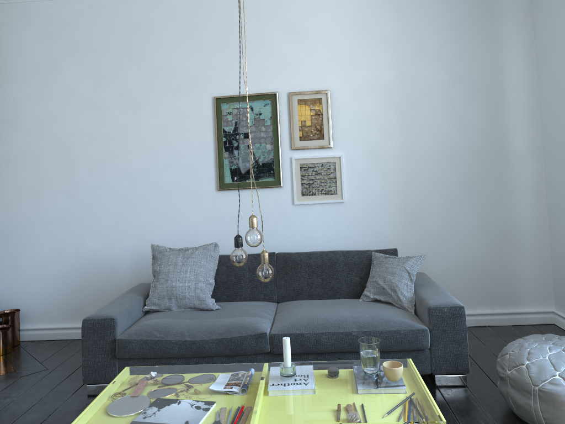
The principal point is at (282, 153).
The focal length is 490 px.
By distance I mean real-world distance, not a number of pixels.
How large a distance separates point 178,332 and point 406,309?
1509mm

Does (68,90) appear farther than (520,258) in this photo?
Yes

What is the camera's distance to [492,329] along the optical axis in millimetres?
3903

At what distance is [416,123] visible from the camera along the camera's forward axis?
13.5 feet

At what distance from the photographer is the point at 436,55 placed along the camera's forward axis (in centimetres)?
414

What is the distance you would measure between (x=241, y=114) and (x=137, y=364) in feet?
6.92

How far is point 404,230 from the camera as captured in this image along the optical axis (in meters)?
4.09

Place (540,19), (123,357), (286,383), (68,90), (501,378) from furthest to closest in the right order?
(286,383)
(68,90)
(540,19)
(123,357)
(501,378)

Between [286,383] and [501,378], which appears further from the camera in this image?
[286,383]

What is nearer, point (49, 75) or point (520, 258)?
point (520, 258)

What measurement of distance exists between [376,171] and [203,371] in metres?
9.47

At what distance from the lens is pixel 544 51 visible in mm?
3937

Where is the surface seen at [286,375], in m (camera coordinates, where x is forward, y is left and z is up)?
(2.18, -0.02, -0.99)

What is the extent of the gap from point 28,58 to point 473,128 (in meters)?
3.94

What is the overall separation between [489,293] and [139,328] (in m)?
2.78

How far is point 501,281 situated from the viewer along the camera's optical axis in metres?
4.02

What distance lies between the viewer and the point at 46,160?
4.29 m

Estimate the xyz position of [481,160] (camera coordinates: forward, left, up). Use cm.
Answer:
(408, -167, -5)

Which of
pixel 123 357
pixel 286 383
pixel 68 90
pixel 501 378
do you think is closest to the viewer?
pixel 501 378

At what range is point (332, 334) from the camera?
2924 mm

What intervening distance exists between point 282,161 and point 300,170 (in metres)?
0.18

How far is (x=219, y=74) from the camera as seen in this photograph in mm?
4234

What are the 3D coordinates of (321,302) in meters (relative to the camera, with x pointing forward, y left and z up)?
(3.52, -0.29, -1.08)
